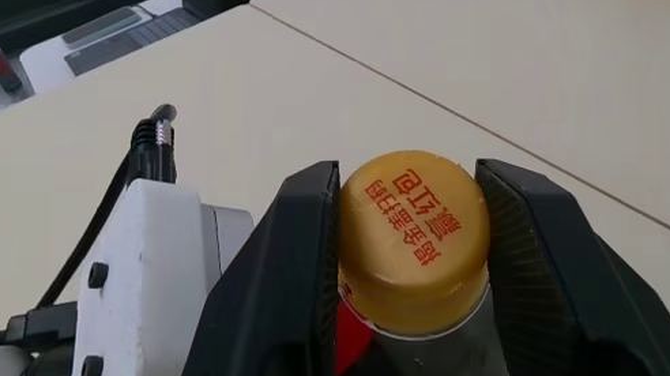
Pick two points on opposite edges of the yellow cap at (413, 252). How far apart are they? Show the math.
Actual size ≈ 3.1 cm
Edge pixels: (413, 151), (413, 334)
Size in the image = 334 - 151 = 183 px
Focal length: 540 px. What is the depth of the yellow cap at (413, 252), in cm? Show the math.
Distance from the camera = focal length × actual size / size in the image = 540 × 3.1 / 183 = 9.1 cm
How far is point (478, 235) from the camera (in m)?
0.08
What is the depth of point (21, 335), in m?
0.15
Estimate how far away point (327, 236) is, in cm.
7.5
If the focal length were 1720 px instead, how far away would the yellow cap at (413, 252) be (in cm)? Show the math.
Distance from the camera = focal length × actual size / size in the image = 1720 × 3.1 / 183 = 29.1 cm
